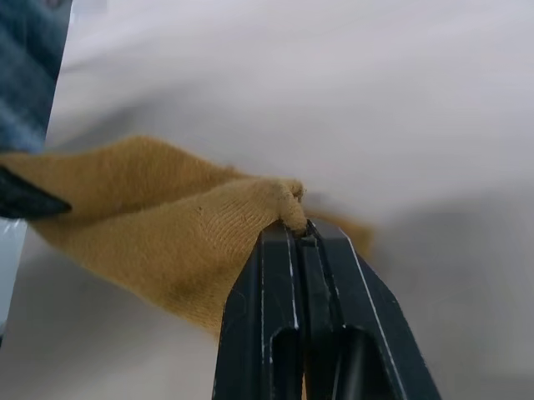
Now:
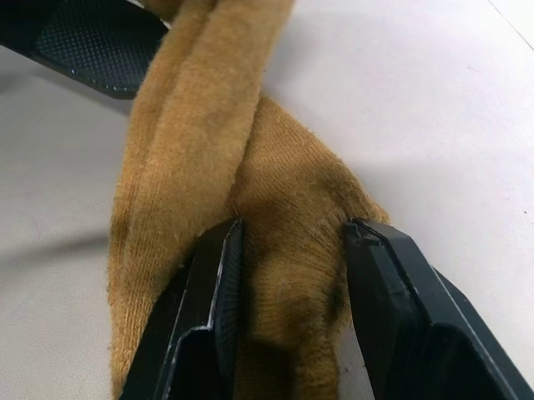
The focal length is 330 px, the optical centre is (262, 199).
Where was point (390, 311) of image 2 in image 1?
on the gripper
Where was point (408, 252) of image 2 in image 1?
on the gripper
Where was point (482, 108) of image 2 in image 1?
out of view
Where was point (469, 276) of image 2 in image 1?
out of view
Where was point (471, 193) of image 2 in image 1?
out of view
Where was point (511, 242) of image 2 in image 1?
out of view
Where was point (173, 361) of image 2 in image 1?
on the gripper
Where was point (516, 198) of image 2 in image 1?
out of view
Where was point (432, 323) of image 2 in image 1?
on the gripper
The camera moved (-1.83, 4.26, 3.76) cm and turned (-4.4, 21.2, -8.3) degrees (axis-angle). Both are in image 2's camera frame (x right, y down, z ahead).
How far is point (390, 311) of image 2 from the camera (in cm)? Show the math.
Match in image 1: it moves with the camera, so can't triangulate
Depth ~ 6.2 cm
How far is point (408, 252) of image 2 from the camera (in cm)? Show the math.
Match in image 1: it moves with the camera, so can't triangulate
Depth ~ 7.0 cm
